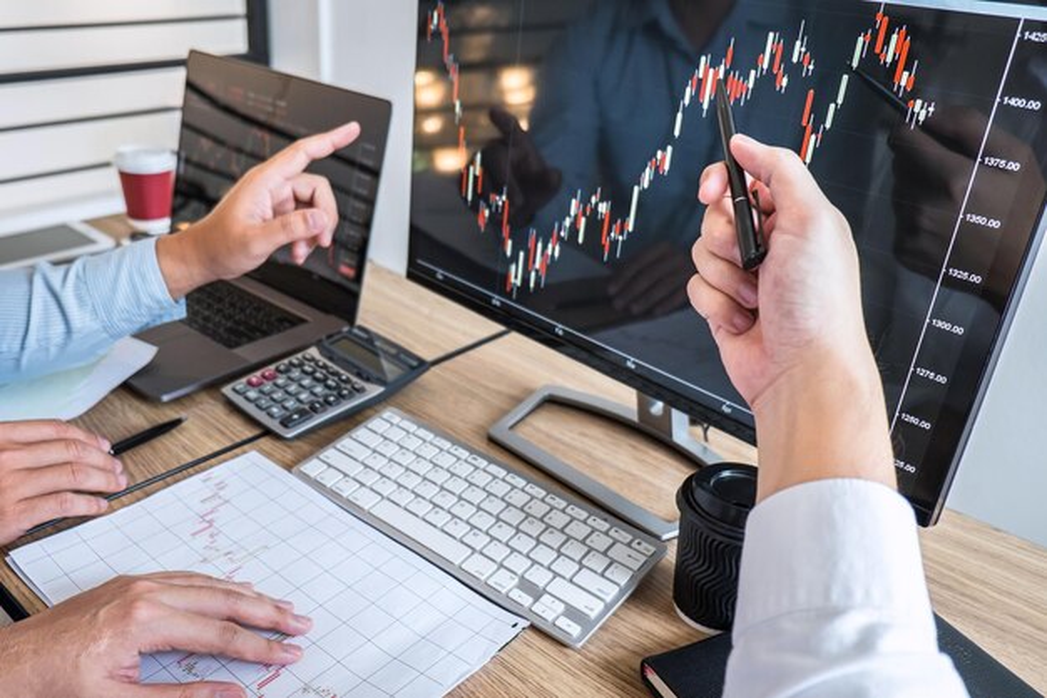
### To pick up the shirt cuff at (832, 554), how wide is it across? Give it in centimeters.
Somewhere near 9.3 centimeters.

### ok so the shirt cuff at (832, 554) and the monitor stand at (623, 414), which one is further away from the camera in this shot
The more distant is the monitor stand.

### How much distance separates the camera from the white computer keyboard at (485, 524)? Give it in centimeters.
The camera is 85.9 centimeters from the white computer keyboard at (485, 524).

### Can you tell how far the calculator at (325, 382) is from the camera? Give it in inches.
The depth is 39.5 inches.

